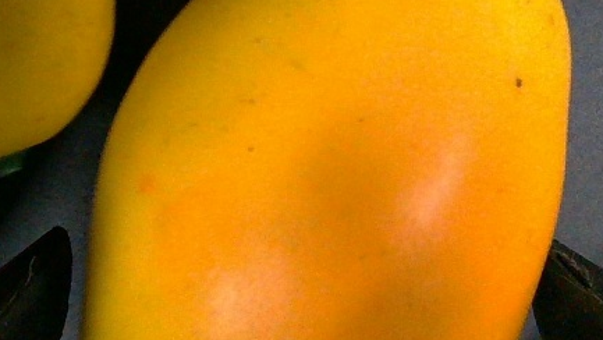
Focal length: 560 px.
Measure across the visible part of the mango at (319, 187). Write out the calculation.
True size ≈ 5.9 cm
Opposite edges: (103, 159), (555, 218)
Size in the image = √((555 − 103)² + (218 − 159)²) = 456 px
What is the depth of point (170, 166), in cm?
6.3
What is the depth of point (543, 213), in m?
0.069
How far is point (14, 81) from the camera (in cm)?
6.7
